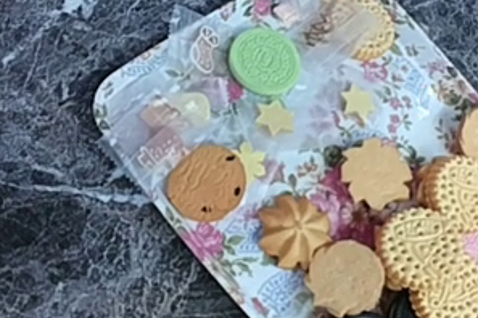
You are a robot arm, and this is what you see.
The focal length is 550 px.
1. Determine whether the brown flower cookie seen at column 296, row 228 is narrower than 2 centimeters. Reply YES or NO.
NO
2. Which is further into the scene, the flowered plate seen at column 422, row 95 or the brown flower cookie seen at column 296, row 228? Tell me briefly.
The flowered plate is the more distant one.
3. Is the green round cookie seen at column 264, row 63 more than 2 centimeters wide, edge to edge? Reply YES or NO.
YES
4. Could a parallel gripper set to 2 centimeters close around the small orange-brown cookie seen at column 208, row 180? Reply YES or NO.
NO
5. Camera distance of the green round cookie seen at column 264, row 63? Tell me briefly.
Its depth is about 32.8 centimeters.
